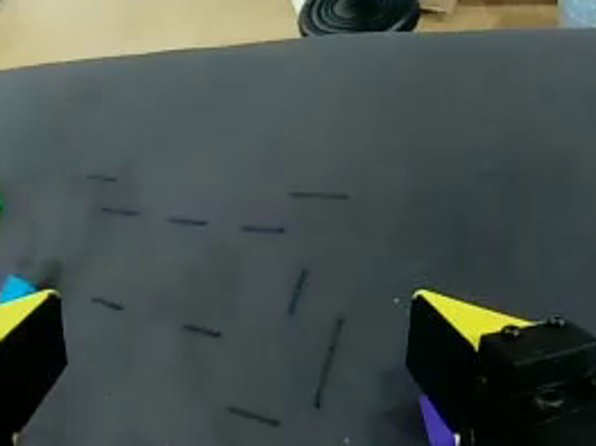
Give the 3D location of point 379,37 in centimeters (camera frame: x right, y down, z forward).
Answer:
(7.9, -17.0, 41.8)

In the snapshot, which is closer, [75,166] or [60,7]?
[75,166]

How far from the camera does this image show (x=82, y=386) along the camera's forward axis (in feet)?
1.044

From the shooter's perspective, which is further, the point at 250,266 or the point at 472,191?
the point at 250,266

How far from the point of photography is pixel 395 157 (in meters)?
0.343

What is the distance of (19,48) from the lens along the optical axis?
2.647 m

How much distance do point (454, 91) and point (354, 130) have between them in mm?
87

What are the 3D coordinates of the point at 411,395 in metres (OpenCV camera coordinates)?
(0.064, 0.099, 0.253)

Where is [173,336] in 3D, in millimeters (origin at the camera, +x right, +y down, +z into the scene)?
(-85, 81, 322)

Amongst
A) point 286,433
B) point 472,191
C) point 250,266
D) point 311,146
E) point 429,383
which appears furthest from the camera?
point 311,146

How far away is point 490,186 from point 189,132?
270 millimetres

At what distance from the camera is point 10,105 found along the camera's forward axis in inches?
23.38

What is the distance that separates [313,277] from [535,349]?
0.798 ft

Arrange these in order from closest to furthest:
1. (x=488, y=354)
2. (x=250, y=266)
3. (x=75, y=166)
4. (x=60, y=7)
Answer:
(x=488, y=354), (x=250, y=266), (x=75, y=166), (x=60, y=7)

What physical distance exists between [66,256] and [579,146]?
0.422 metres

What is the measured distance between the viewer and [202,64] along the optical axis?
1.585ft

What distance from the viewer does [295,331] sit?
0.975ft

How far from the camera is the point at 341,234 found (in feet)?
1.064

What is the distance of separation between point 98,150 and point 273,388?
1.035ft

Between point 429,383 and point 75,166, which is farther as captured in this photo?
point 75,166

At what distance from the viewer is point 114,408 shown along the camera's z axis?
30.1 centimetres

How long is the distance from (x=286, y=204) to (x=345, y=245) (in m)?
0.060

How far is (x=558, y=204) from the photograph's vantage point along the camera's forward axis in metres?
0.279
